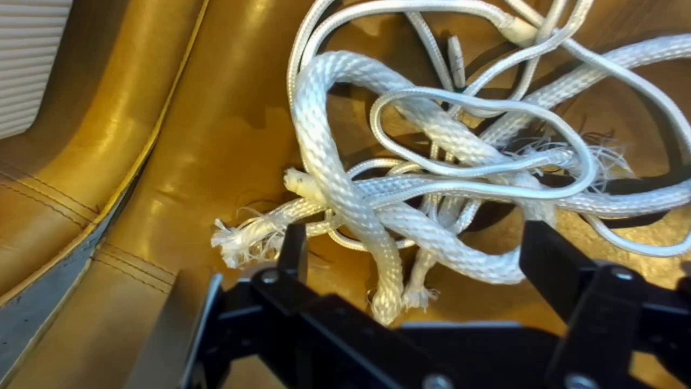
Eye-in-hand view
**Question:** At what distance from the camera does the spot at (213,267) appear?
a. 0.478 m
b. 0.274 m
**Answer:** b

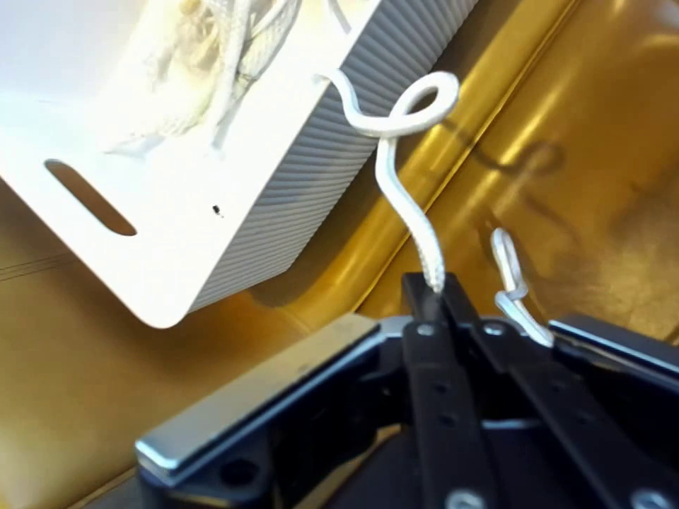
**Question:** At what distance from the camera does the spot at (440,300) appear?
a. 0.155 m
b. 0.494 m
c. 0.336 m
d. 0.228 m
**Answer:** a

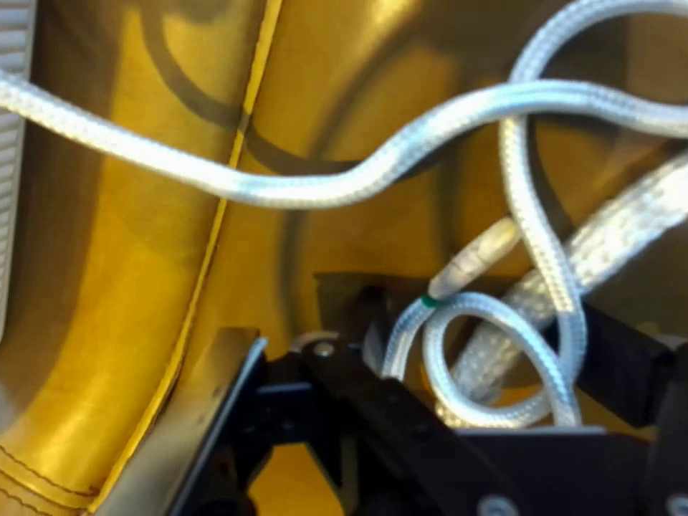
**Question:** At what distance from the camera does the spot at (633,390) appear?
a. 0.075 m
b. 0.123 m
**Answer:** b

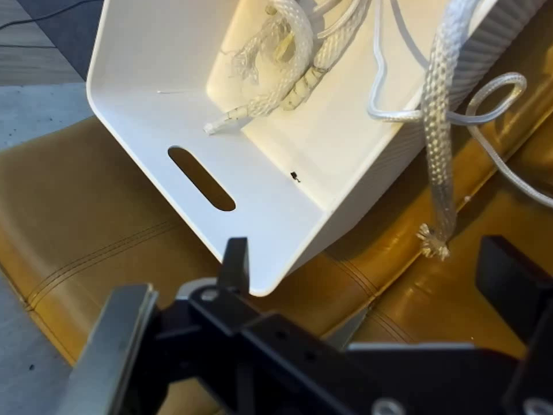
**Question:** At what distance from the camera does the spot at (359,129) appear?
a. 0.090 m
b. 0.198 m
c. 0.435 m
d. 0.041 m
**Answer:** c

